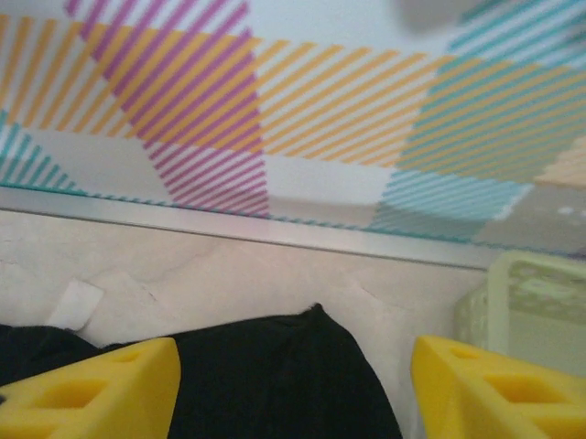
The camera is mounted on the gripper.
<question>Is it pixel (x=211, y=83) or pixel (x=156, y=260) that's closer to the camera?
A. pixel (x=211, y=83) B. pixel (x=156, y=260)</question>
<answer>A</answer>
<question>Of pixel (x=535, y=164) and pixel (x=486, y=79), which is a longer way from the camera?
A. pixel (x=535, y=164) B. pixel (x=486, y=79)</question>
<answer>A</answer>
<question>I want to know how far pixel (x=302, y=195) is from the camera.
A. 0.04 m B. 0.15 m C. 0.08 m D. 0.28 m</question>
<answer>D</answer>
